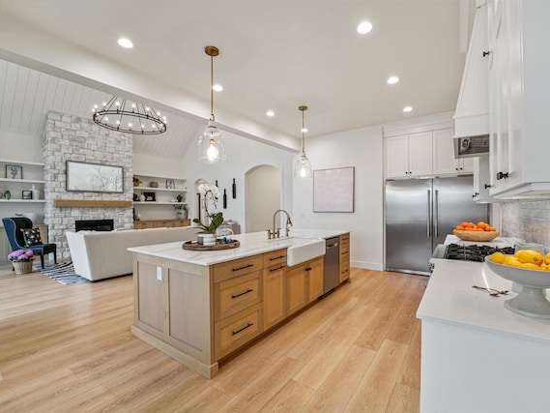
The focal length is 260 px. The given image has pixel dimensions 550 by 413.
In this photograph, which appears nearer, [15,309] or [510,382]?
[510,382]

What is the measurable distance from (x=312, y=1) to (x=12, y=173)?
288 inches

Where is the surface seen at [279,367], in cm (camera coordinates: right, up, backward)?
(4, -125, -205)

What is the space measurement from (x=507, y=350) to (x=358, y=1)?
2348 millimetres

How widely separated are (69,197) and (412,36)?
7464mm

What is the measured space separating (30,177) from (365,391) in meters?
7.99

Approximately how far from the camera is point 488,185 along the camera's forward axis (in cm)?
151

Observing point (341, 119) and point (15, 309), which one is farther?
point (341, 119)

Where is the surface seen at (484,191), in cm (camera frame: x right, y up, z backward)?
(205, 14, -247)

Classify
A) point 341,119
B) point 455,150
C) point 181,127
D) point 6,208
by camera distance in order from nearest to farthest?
point 455,150
point 341,119
point 6,208
point 181,127

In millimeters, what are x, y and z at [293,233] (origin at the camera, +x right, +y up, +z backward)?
(272, -388, -3769)

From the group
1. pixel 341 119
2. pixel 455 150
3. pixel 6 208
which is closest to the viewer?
pixel 455 150

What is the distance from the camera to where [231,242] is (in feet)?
8.67

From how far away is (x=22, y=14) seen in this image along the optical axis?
2182 millimetres

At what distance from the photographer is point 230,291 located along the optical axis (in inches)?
82.6

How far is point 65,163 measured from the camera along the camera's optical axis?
251 inches

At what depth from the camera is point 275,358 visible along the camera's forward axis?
216cm

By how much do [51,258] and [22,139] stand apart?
9.15 feet

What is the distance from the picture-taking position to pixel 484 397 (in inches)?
34.1

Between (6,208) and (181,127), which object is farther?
(181,127)

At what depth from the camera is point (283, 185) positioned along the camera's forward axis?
661cm

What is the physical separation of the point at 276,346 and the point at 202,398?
78 cm

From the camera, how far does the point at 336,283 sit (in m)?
3.77
